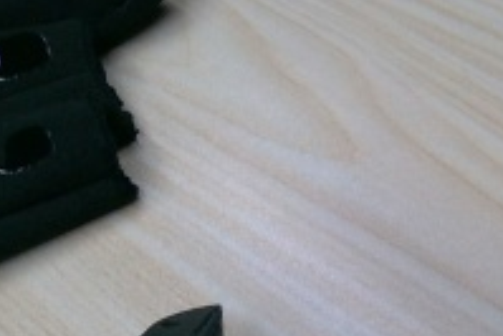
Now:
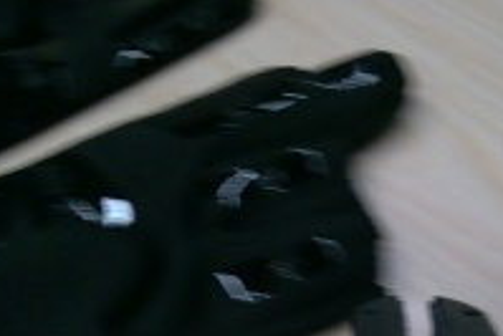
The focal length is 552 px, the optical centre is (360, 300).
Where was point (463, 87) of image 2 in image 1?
out of view
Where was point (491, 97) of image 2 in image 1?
out of view
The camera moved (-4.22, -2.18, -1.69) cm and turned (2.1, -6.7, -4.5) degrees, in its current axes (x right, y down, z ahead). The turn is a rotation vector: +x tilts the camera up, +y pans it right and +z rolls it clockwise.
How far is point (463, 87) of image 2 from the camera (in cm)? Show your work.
Match in image 1: out of view, so can't triangulate
Depth by eye: about 18.9 cm
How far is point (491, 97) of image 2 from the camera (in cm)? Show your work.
Match in image 1: out of view, so can't triangulate
Depth by eye: about 18.6 cm
